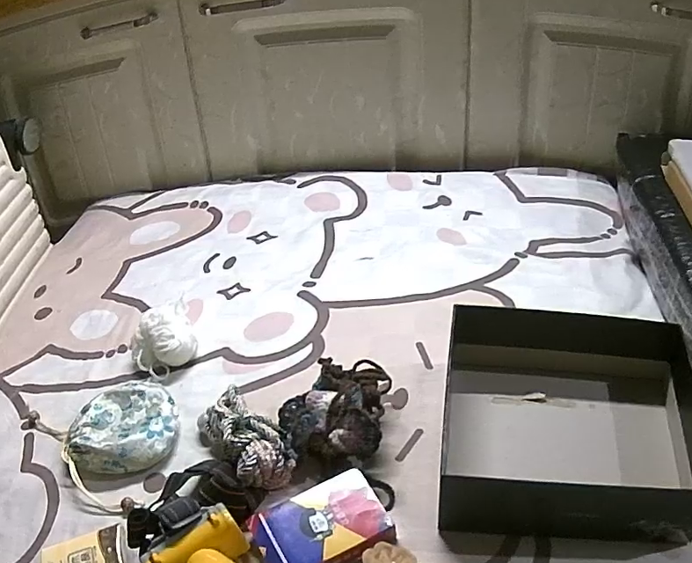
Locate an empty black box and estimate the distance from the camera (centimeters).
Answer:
(570,428), 50.6 centimeters

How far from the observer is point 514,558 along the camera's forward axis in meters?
0.420

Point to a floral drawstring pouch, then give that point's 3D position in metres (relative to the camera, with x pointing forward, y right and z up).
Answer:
(123, 430), at (0.531, -0.194, -0.119)

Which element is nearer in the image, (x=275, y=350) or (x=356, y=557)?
(x=356, y=557)

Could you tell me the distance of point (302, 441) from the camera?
482 mm

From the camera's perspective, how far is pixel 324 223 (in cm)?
78.6

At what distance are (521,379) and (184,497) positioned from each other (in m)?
0.303

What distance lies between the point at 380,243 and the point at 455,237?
0.277 feet

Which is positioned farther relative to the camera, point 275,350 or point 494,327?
point 275,350

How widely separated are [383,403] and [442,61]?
18.02 inches

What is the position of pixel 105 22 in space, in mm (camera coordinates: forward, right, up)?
(777, -320, 353)

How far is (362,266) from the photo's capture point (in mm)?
708

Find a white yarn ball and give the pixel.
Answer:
[167,338]

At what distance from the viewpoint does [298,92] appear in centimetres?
83.3

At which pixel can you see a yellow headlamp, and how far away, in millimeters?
[200,558], 401 millimeters

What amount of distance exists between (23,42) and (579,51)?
28.71 inches

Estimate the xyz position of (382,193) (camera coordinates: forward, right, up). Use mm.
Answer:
(824, 43, 113)

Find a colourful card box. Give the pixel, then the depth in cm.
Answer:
[325,527], 43.8 cm

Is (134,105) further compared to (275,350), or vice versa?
(134,105)

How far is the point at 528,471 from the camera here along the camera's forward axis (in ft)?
1.568

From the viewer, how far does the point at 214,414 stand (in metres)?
0.518

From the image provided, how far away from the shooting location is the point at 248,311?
0.668 metres
